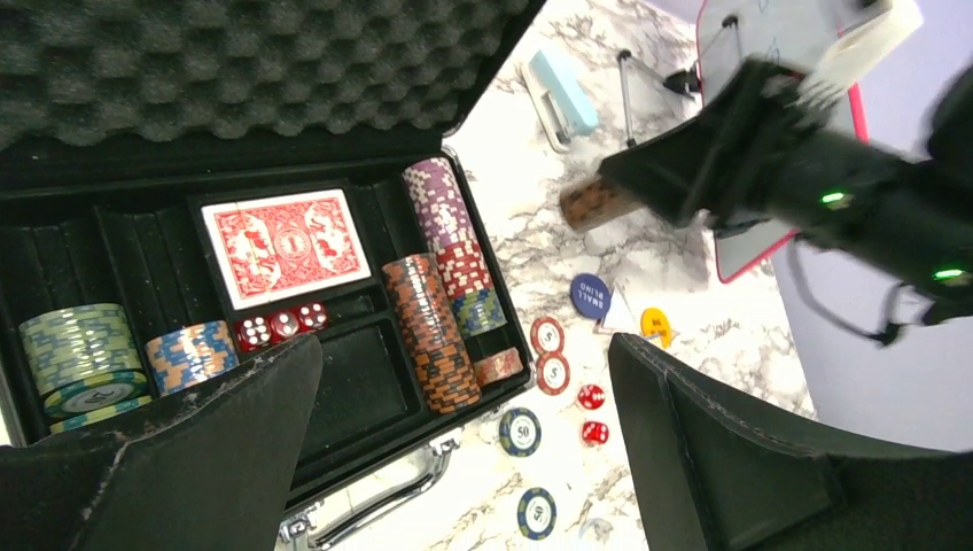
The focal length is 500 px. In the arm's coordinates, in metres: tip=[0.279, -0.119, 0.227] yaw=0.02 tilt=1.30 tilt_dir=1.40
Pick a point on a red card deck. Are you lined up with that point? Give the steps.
Red card deck: at (286, 243)
Spot straight below the gripper: (284, 411)
Offset right in the picture ≈ -0.019 m
Offset up in the picture ≈ 0.100 m
Picture right, in the arm's axes = (cos(yaw), sin(yaw)) = (cos(0.02), sin(0.02)) = (1.000, 0.020)
Picture up, in the arm's axes = (-sin(yaw), cos(yaw)) = (-0.020, 1.000)
Move = offset right * picture right + offset up * picture up = -0.019 * (1.000, 0.020) + 0.100 * (-0.020, 1.000) = (-0.021, 0.100) m
Target = tip + move = (0.279, -0.119) + (-0.021, 0.100) = (0.258, -0.019) m
Distance to move = sqrt((-0.021)^2 + 0.100^2) = 0.102 m
Lined up (within 0.02 m)? 0.102 >= 0.02, so no
